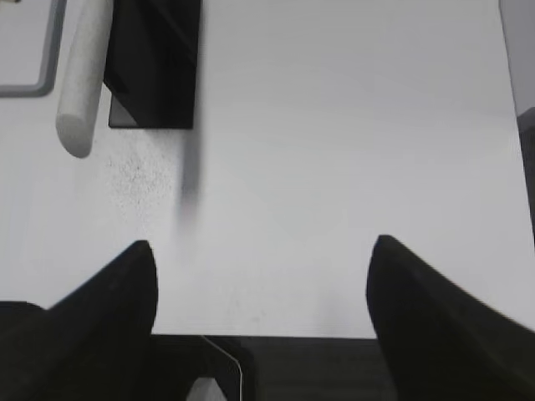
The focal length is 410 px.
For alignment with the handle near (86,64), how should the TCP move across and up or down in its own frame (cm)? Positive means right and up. -10.2, 3.7
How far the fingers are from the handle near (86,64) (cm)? 18.9
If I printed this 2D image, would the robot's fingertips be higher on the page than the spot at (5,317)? yes
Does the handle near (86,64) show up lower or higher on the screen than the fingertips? higher
